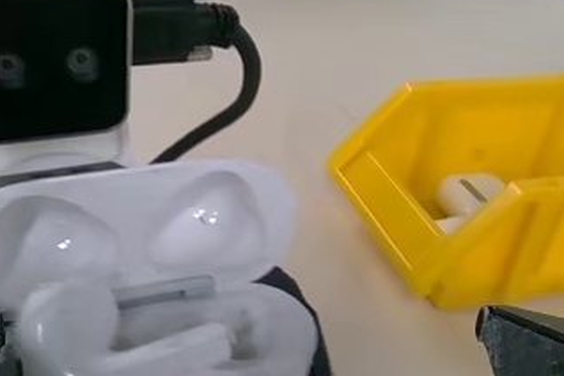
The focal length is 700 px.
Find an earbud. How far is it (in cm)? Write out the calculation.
Location: (68, 320)
Edge pixels: (20, 342), (231, 342)
Apparent size = 231 - 20 = 211 px
True size ≈ 3.2 cm
Depth = focal length · true size / apparent size = 700 · 3.2 / 211 = 10.6 cm
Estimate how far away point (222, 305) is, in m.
0.115
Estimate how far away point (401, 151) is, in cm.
40.7
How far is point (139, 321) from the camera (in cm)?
11.2
